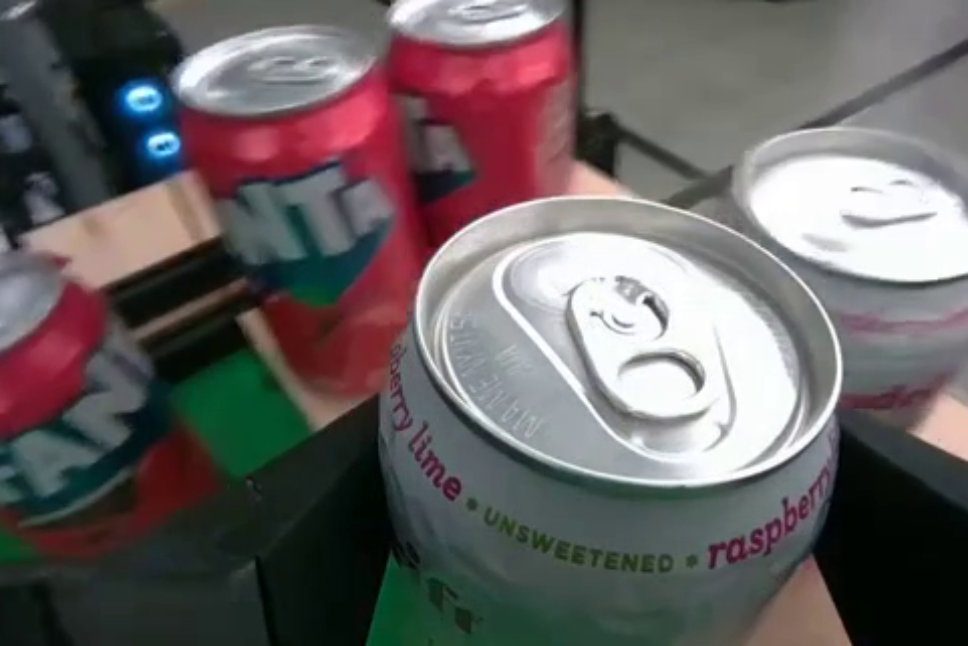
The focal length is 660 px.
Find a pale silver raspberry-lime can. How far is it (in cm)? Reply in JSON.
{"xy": [610, 459], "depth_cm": 7.0}
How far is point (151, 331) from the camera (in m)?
0.332
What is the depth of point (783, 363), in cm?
8.3
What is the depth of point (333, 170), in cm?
18.3
